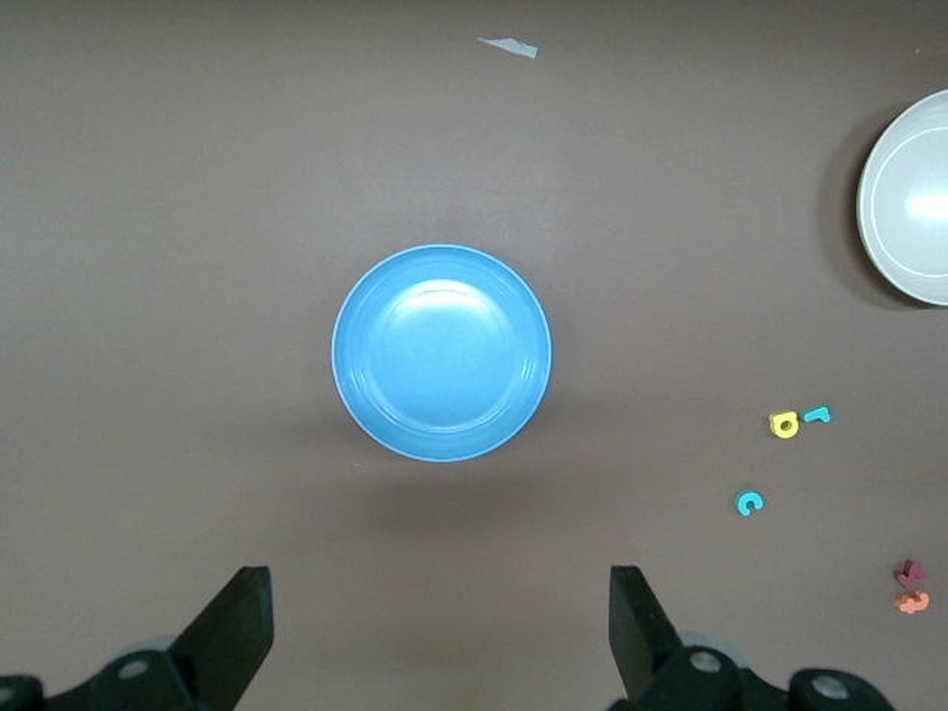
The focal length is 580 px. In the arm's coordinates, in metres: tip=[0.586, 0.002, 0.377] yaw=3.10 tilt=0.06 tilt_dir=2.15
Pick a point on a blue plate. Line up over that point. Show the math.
Blue plate: at (442, 351)
Where the gripper would land: (454, 374)
Error right in the image ≈ -0.011 m
Error up in the image ≈ 0.022 m
Image right, in the arm's axes = (cos(yaw), sin(yaw)) = (cos(3.10), sin(3.10)) = (-0.999, 0.042)
Image up, in the arm's axes = (-sin(yaw), cos(yaw)) = (-0.042, -0.999)
Move = error right · image right + error up · image up = -0.011 · (-0.999, 0.042) + 0.022 · (-0.042, -0.999) = (0.010, -0.022) m
New position = tip + move = (0.586, 0.002) + (0.010, -0.022) = (0.596, -0.020) m
Distance to move = √(0.010² + (-0.022)²) = 0.024 m
Lined up before moving (within 0.02 m)? 0.024 ≥ 0.02, so no
